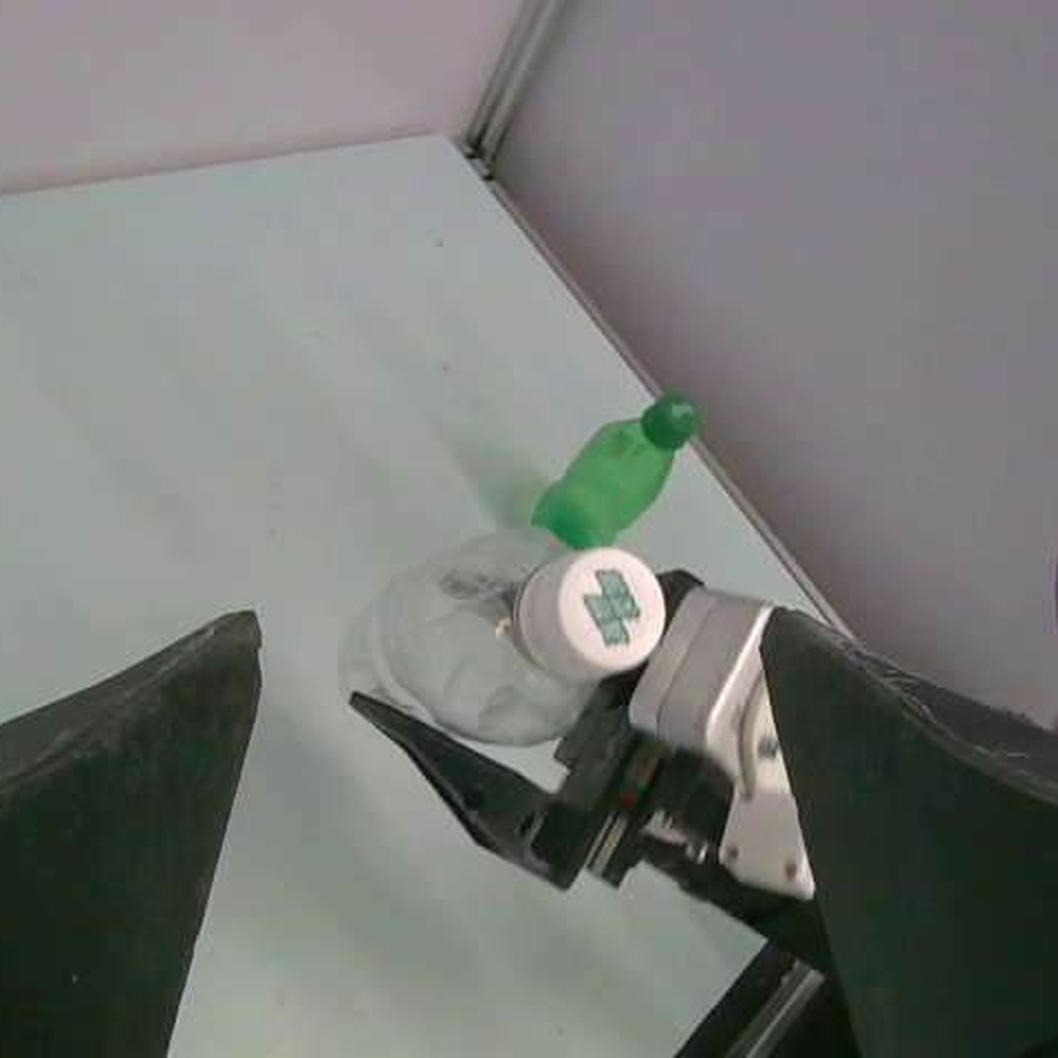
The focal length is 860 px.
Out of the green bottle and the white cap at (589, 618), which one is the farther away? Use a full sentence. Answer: Seen from the camera, of the green bottle and the white cap at (589, 618) the further one is the green bottle.
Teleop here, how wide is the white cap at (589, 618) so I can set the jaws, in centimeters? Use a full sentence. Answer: To fit around the white cap at (589, 618), the fingers should spread 3.6 centimetres.
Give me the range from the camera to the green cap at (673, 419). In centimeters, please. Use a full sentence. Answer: In this image, the depth of the green cap at (673, 419) is roughly 51.7 centimetres.
